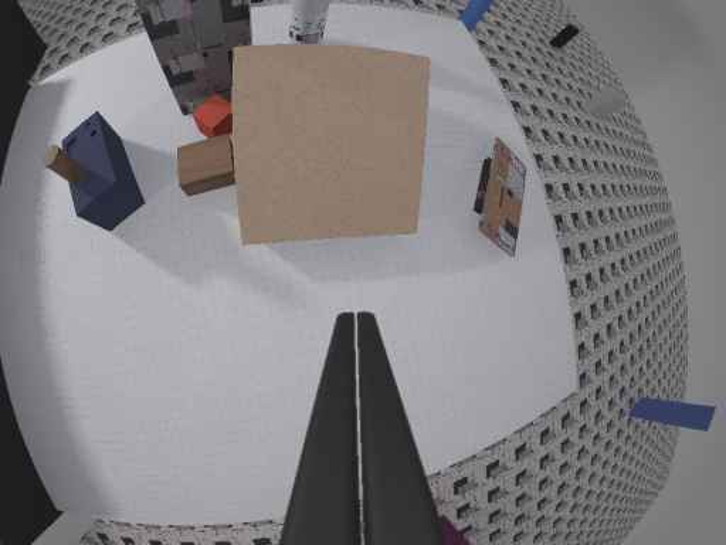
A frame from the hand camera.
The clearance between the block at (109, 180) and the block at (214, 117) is 10 centimetres.
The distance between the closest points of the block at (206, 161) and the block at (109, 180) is 6 centimetres.
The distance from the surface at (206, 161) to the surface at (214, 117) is 5 centimetres.
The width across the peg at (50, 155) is 2 centimetres.
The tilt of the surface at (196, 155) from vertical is 90°.
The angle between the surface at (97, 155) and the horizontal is 0°.
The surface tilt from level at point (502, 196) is 16°.
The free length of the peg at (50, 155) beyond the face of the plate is 5 centimetres.
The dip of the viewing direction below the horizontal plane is 75°.
